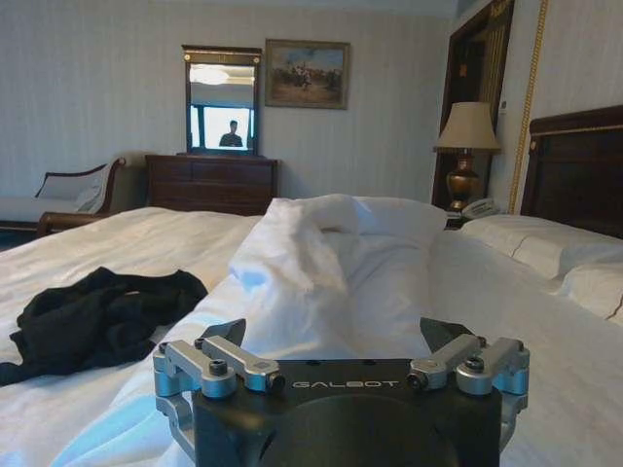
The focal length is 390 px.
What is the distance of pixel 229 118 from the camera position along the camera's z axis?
367.1 centimetres

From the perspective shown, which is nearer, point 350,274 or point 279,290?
point 279,290

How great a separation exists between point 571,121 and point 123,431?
2111mm

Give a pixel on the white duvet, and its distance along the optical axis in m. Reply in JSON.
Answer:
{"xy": [331, 263], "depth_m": 0.430}

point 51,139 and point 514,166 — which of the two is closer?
point 514,166

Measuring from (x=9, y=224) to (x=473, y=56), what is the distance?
13.789ft

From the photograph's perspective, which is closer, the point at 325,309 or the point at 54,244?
the point at 325,309

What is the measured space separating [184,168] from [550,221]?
108.95 inches

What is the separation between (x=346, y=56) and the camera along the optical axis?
140.96 inches

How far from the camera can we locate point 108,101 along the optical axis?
364.5cm

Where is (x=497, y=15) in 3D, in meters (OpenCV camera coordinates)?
(1.261, -1.526, 2.597)

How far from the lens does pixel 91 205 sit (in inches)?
125.68

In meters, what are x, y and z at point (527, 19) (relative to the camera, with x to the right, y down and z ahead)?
(1.281, -1.309, 2.278)

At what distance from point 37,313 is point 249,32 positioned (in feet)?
11.49

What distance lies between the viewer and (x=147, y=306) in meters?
0.67

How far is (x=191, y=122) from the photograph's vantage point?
144.43 inches

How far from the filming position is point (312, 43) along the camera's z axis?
3.55 m

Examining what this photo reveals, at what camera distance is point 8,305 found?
761mm
